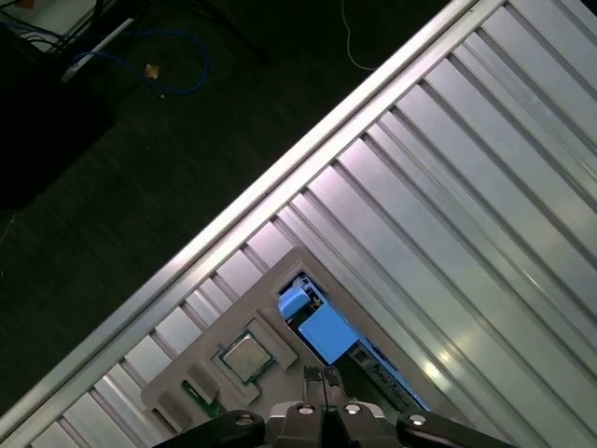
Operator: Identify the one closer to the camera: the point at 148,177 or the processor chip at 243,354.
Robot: the processor chip at 243,354
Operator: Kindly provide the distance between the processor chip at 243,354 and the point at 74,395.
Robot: about 171 mm
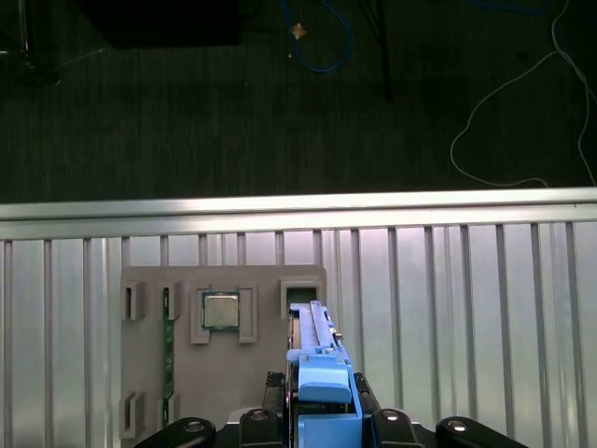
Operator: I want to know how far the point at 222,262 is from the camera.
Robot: about 380 mm
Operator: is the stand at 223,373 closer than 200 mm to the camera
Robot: no
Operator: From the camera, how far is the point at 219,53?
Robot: about 1218 mm
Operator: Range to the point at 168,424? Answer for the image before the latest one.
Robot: about 318 mm
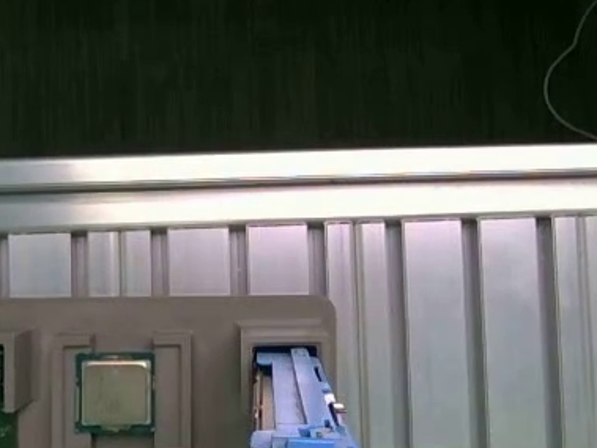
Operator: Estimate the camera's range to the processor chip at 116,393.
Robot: about 285 mm
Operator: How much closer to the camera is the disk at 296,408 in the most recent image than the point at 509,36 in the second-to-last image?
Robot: 1089 mm
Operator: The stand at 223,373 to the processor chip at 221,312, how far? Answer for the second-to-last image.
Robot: about 64 mm
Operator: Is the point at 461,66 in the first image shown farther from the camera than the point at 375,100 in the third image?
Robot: no
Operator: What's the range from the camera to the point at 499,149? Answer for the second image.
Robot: about 1255 mm
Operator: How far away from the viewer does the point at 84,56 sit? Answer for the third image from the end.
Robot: about 950 mm
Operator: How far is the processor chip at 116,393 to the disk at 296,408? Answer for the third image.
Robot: about 126 mm
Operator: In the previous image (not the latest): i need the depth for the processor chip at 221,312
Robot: about 360 mm
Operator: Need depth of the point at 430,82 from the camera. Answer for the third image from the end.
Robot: about 361 mm
